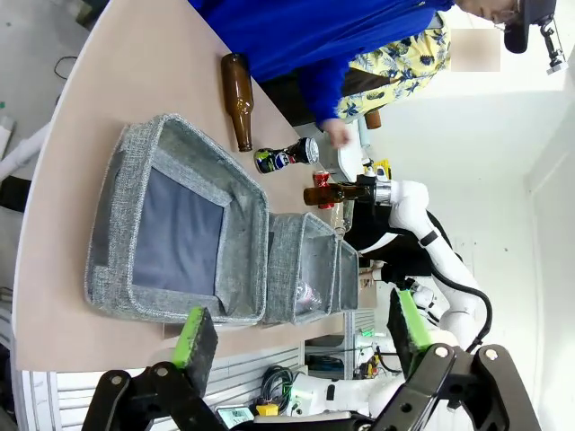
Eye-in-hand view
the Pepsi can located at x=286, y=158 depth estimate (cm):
67.2
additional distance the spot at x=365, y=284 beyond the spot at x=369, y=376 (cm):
43.1
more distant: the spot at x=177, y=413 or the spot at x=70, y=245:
spot at x=70, y=245
